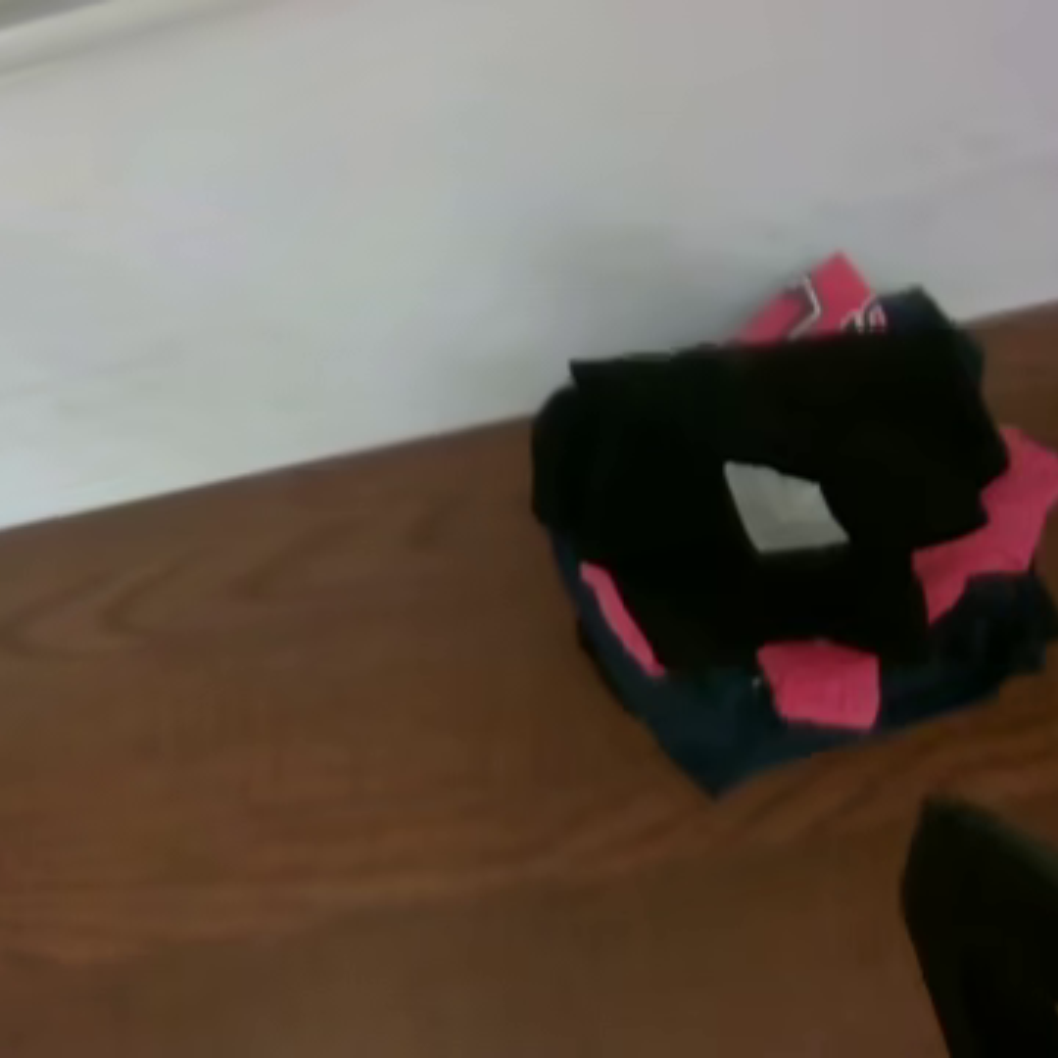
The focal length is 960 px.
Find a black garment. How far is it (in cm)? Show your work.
Position in the image: (850, 409)
Edge pixels: (560, 531), (986, 482)
Size in pixels = √((986 - 560)² + (531 - 482)²) = 429 px
Physical size ≈ 22.2 cm
Depth = focal length × physical size / size in pixels = 960 × 22.2 / 429 = 49.7 cm
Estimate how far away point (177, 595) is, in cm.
73.0
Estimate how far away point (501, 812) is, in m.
0.588
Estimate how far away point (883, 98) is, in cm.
56.1
